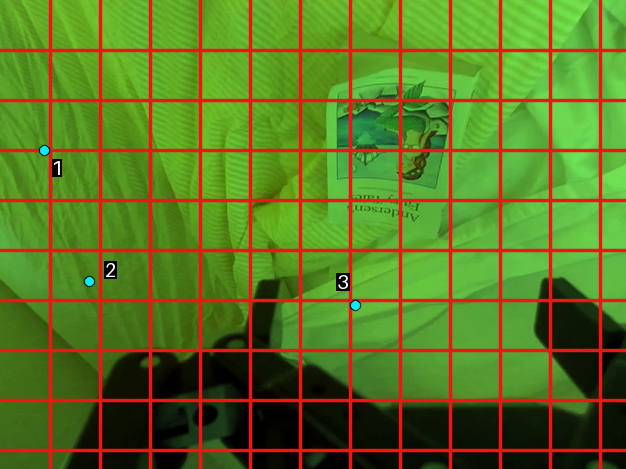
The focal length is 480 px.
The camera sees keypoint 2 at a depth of 1.137m.
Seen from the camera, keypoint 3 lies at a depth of 0.635m.
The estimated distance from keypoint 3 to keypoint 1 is 0.697m.
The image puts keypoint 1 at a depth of 0.937m.
